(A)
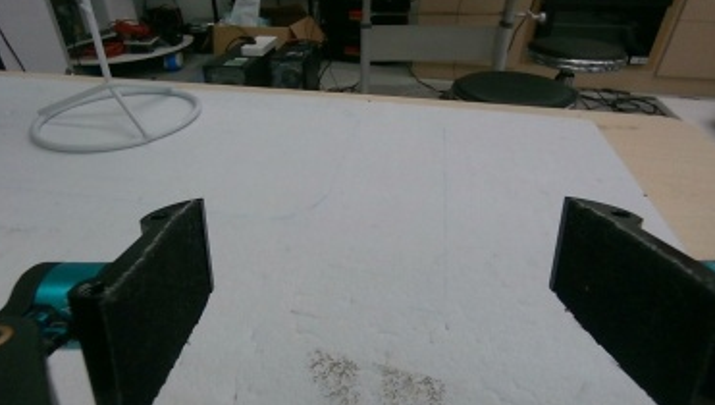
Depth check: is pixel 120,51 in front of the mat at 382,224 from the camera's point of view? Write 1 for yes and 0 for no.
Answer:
0
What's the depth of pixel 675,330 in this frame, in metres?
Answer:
0.07 metres
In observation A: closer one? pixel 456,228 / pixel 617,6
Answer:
Pixel 456,228
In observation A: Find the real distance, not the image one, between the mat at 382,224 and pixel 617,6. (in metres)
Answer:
2.79 metres
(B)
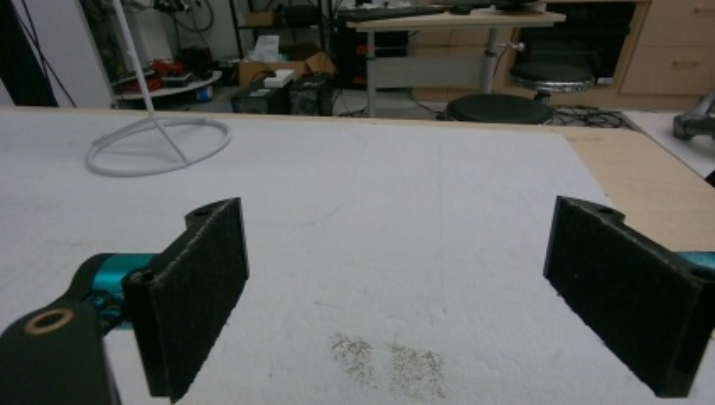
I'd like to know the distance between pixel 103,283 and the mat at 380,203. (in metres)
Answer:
0.21 metres
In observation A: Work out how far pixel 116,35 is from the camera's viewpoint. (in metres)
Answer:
2.52 metres
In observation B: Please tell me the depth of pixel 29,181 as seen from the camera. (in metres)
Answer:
0.32 metres
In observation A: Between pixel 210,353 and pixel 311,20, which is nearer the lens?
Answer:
Pixel 210,353
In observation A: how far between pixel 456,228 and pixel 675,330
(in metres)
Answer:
0.17 metres
